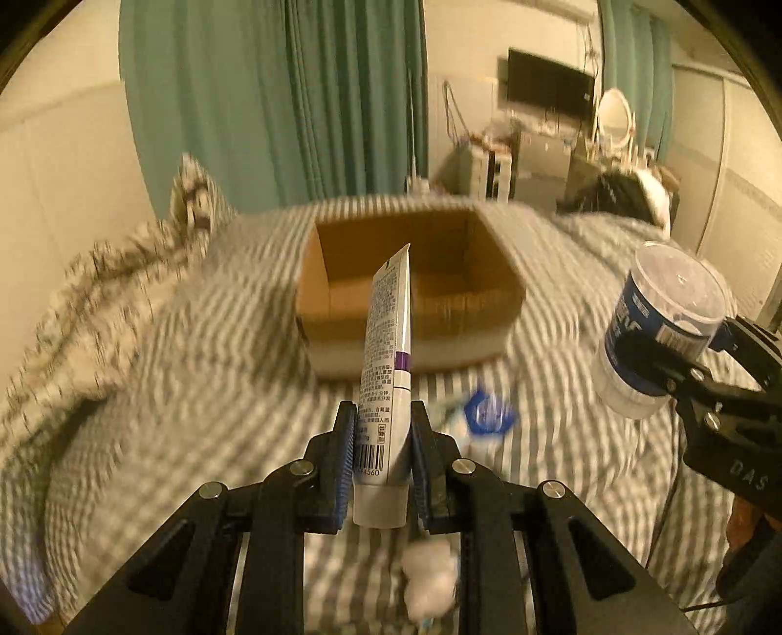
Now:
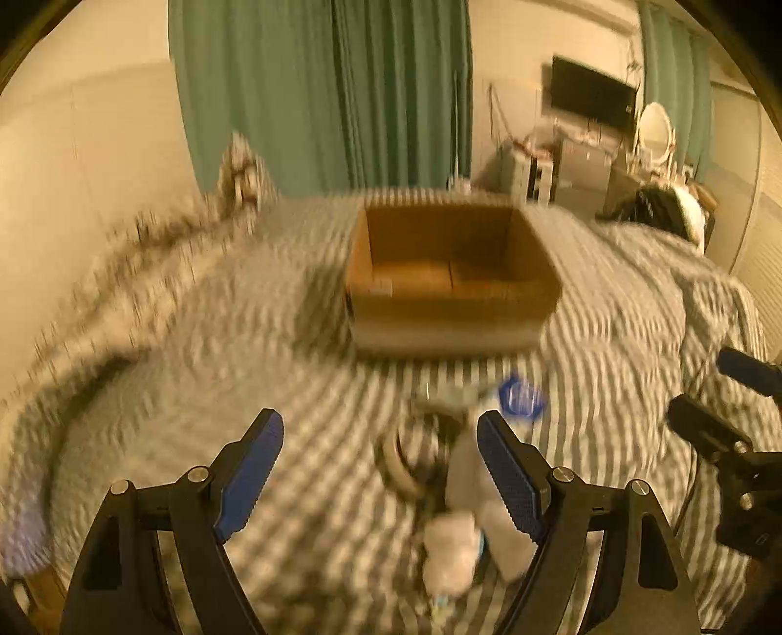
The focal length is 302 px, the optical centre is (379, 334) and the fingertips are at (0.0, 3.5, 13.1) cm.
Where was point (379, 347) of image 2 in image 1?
[337, 372]
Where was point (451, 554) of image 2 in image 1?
[429, 577]
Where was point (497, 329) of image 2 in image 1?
[460, 341]
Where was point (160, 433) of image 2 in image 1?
[132, 477]
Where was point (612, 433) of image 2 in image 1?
[587, 438]
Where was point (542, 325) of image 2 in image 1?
[507, 331]
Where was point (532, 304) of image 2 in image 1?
[494, 312]
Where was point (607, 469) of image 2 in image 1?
[584, 475]
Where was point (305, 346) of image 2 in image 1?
[264, 375]
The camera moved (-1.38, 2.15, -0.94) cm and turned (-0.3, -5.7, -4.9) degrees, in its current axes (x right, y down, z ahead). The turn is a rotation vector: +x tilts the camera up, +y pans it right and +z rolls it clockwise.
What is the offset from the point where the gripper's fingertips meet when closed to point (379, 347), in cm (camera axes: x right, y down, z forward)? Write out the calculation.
Same point in image 1: (337, 372)
Lens distortion: small
With the camera's turn undone = (337, 372) rotated by (0.3, 5.7, 4.9) degrees = (364, 368)
Shift in y = 368 - 347 = 21 px
Pixels from centre = 368 - 334 = 34 px
Depth = (focal length * move down - pixels from centre * move ahead) / shift = (302 * 2.15 - 34 * (-0.94)) / 21 = (649.3 - (-31.96)) / 21 = 681.26 / 21 = 32.4 cm
Right of the camera = (x - centre x) * depth / focal length = (379 - 379) * 32.4 / 302 = 0.0 cm
Down from the camera = (y - centre y) * depth / focal length = (347 - 334) * 32.4 / 302 = 1.4 cm
From the fingertips = (right, down, depth) - fingertips = (0.0, 1.4, 32.4) - (0.0, 3.5, 13.1) = (0.0, -2.1, 19.3) cm
Between the fingers? no
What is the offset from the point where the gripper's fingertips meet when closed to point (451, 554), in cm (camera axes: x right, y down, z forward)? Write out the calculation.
Same point in image 1: (429, 577)
Lens distortion: too large to triangulate
Depth: about 16.4 cm
Right of the camera: about 5.0 cm
Down from the camera: about 15.3 cm
From the fingertips = (right, down, depth) - fingertips = (5.0, 15.3, 16.4) - (0.0, 3.5, 13.1) = (5.0, 11.8, 3.3) cm
Between the fingers? no
